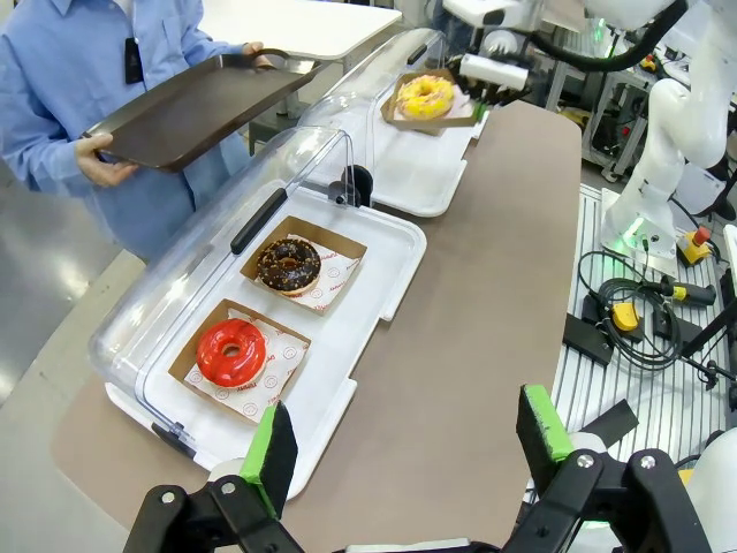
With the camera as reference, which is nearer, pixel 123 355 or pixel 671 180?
pixel 123 355

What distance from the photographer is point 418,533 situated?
1.355ft

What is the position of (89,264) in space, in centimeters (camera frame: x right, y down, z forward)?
(-132.6, -8.5, 168.6)

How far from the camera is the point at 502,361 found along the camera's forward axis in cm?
54.8

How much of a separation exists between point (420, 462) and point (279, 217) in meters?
0.43

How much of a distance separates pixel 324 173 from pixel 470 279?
323 mm

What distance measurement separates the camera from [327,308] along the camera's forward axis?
22.30 inches

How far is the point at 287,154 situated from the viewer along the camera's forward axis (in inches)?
19.73

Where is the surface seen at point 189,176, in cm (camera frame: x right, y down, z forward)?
(-32.1, -19.0, 69.2)

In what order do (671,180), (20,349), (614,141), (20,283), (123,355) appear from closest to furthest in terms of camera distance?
(123,355) < (671,180) < (20,349) < (20,283) < (614,141)

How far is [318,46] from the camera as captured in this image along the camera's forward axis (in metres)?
1.16

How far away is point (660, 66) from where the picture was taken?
1709 mm

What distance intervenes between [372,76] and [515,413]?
56.3 cm

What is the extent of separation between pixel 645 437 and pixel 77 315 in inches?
79.13

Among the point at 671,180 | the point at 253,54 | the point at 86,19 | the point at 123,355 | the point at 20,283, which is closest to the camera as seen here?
the point at 123,355

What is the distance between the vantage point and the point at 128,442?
448mm

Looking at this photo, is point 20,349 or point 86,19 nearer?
point 86,19

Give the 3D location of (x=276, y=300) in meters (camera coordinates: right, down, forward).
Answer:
(-0.127, 0.025, 0.581)

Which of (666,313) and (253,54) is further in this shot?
(666,313)

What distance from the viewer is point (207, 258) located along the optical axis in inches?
15.23

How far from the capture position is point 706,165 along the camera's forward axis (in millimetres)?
594

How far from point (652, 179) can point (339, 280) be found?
0.72 m

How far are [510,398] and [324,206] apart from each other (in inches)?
16.32
